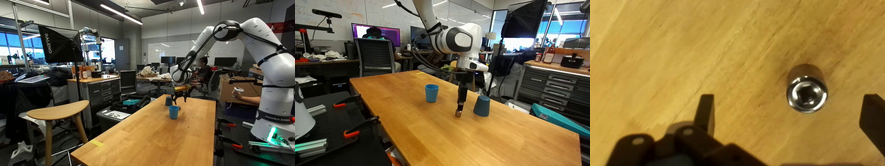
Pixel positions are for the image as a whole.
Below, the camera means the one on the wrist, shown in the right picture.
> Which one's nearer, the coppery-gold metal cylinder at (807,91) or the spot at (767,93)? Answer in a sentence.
Looking at the coppery-gold metal cylinder at (807,91) and the spot at (767,93), the camera sits closer to the coppery-gold metal cylinder at (807,91).
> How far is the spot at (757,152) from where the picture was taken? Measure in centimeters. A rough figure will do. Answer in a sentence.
The z-distance from the camera to the spot at (757,152) is 24 cm.
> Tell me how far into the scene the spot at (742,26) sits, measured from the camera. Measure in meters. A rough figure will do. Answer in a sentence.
The spot at (742,26) sits 0.21 m from the camera.
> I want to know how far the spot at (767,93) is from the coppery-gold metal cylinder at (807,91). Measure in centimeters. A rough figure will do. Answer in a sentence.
The coppery-gold metal cylinder at (807,91) lies at a distance from the spot at (767,93) of about 4 cm.
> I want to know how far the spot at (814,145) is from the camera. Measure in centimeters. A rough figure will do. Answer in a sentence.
The depth of the spot at (814,145) is 23 cm.
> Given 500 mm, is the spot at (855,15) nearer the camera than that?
Yes.
